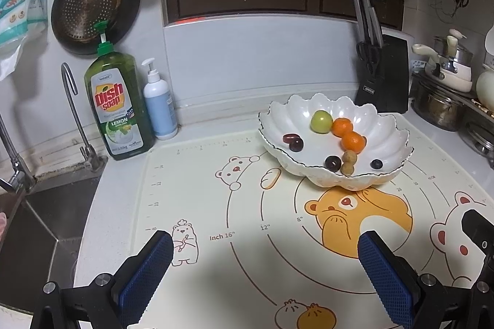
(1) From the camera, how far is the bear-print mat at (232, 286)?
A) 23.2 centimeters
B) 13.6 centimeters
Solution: A
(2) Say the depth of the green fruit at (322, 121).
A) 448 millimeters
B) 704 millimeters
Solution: A
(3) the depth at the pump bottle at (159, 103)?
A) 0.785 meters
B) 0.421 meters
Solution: B
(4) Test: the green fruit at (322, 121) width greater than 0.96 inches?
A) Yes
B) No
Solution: A
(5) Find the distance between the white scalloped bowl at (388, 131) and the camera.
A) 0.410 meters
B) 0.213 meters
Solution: A
